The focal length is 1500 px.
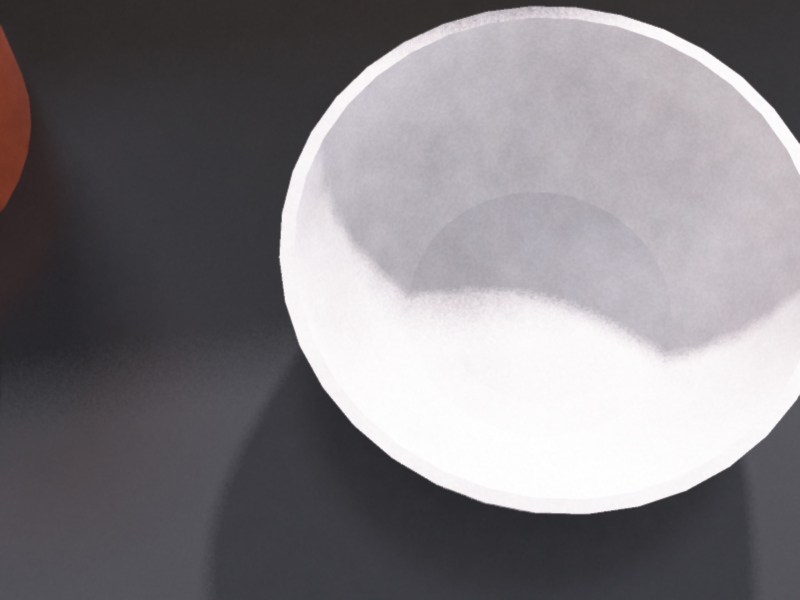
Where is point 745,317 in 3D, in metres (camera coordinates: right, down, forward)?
(0.077, 0.004, 0.336)

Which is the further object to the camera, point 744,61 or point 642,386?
point 744,61

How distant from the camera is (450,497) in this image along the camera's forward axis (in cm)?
33.9

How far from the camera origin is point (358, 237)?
34.4 centimetres

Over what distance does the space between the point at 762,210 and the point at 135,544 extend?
159 millimetres

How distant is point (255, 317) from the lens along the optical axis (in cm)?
35.6

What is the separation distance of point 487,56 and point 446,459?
0.094 meters

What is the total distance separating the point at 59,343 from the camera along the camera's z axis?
35.3 cm

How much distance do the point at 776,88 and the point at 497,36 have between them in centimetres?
8.4

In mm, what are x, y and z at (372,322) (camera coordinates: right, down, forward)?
(-6, 5, 342)

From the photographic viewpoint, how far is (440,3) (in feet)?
1.276

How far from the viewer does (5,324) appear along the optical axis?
1.162 feet

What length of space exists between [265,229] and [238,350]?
0.032 m

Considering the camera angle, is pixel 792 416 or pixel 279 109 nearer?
pixel 792 416

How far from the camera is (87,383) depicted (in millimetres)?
349

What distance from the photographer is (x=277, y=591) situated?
331 millimetres

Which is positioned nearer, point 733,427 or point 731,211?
point 733,427
